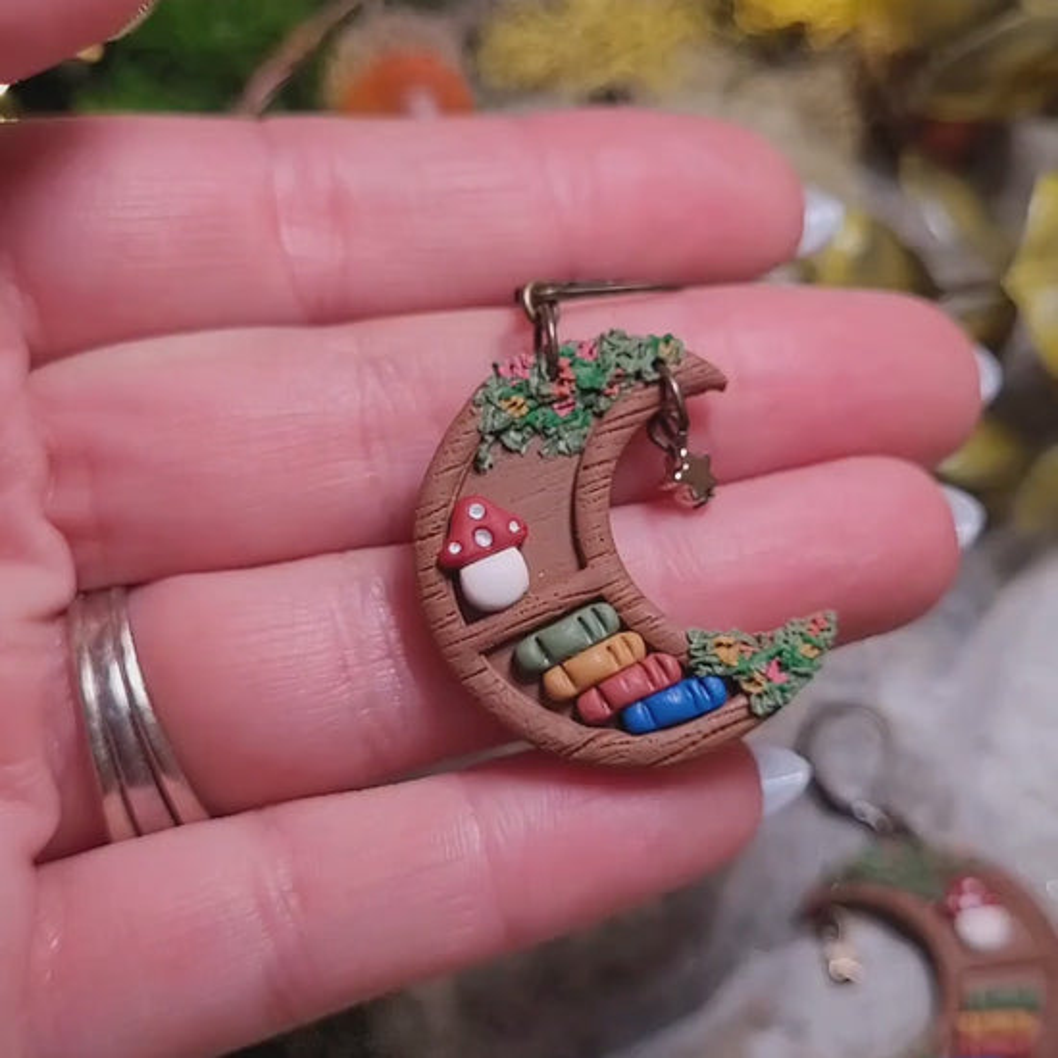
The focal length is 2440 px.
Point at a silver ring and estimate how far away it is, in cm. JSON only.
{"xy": [124, 724], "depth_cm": 18.8}
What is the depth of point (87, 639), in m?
0.19
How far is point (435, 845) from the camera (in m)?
0.18
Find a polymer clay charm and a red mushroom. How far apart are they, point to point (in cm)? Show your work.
Polymer clay charm: at (566, 562), depth ≈ 18.6 cm
Red mushroom: at (487, 554), depth ≈ 18.3 cm
Gap across the image ≈ 0.6 cm
Depth gap = 18.6 − 18.3 = 0.3 cm
Total distance = √(gap across the image² + depth gap²) = √(0.6² + 0.3²) = 0.7 cm
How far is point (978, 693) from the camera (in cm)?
22.2
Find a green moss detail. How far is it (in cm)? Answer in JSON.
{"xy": [564, 395], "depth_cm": 18.8}
